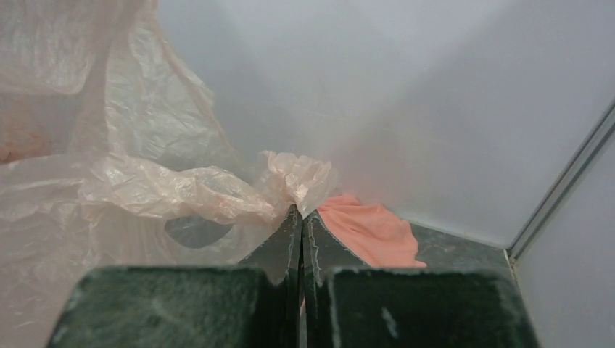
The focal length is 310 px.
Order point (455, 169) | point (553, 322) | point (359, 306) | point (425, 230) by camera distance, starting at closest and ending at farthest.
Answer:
point (359, 306), point (553, 322), point (455, 169), point (425, 230)

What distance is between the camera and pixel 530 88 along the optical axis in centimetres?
61.6

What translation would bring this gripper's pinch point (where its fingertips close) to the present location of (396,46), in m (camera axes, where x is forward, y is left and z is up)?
(0.508, -0.192, 0.287)

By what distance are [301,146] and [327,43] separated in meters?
0.277

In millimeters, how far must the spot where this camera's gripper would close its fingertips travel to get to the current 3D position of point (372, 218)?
689

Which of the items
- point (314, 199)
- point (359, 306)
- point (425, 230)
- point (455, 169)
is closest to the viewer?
point (359, 306)

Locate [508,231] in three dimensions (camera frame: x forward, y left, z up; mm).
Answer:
(795, -517, -145)

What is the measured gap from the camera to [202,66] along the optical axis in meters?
0.832

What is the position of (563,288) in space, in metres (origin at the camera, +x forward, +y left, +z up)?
(0.605, -0.502, -0.220)

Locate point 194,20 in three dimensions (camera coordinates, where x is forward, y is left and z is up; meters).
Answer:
(0.770, 0.275, 0.382)

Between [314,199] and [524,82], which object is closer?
[314,199]

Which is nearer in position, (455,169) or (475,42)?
(475,42)

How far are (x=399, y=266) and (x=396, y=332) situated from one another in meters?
0.735

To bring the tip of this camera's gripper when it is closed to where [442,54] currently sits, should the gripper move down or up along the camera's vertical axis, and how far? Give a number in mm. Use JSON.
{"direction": "up", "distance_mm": 265}

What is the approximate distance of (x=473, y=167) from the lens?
0.738 m

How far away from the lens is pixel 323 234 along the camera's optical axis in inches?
4.01

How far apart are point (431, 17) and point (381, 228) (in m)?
0.475

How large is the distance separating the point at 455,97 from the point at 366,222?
1.152ft

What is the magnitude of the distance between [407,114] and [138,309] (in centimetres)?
75.4

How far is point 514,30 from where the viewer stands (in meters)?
0.576

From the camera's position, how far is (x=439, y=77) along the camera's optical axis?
66.1 centimetres

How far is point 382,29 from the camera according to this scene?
648mm

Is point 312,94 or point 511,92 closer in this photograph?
point 511,92

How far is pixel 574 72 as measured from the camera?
0.580 m

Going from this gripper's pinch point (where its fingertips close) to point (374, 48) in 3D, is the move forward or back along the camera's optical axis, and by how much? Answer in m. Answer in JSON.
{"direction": "forward", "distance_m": 0.523}

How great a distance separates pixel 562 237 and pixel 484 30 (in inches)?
17.91

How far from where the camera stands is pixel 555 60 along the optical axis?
580 millimetres
